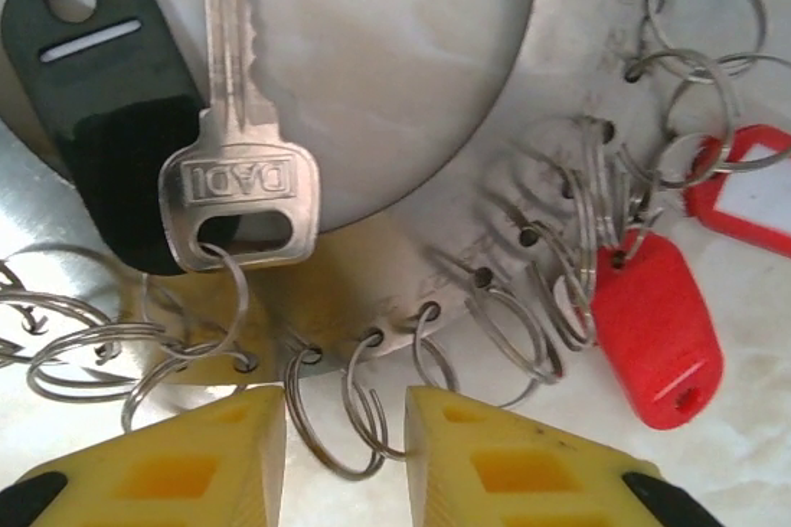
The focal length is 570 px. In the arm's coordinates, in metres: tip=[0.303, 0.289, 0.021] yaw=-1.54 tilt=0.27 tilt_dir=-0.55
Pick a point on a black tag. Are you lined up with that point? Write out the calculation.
Black tag: at (113, 121)
Spot straight below the gripper: (336, 374)
Gap right in the image ≈ -0.034 m
Gap up in the image ≈ 0.048 m
Image right, in the arm's axes = (cos(yaw), sin(yaw)) = (cos(-1.54), sin(-1.54)) = (0.031, -1.000)
Image up, in the arm's axes = (-sin(yaw), cos(yaw)) = (1.000, 0.031)
Move = gap right × image right + gap up × image up = -0.034 × (0.031, -1.000) + 0.048 × (1.000, 0.031) = (0.047, 0.035) m
Goal = tip + move = (0.303, 0.289) + (0.047, 0.035) = (0.350, 0.324) m
Distance to move = √(0.047² + 0.035²) = 0.059 m
Lined up (within 0.02 m)? 0.059 ≥ 0.02, so no
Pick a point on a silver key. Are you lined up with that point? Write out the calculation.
Silver key: at (235, 164)
Spot straight below the gripper: (336, 374)
Gap right in the image ≈ -0.016 m
Gap up in the image ≈ 0.042 m
Image right, in the arm's axes = (cos(yaw), sin(yaw)) = (cos(-1.54), sin(-1.54)) = (0.031, -1.000)
Image up, in the arm's axes = (-sin(yaw), cos(yaw)) = (1.000, 0.031)
Move = gap right × image right + gap up × image up = -0.016 × (0.031, -1.000) + 0.042 × (1.000, 0.031) = (0.042, 0.017) m
Goal = tip + move = (0.303, 0.289) + (0.042, 0.017) = (0.345, 0.306) m
Distance to move = √(0.042² + 0.017²) = 0.045 m
Lined up (within 0.02 m)? 0.045 ≥ 0.02, so no
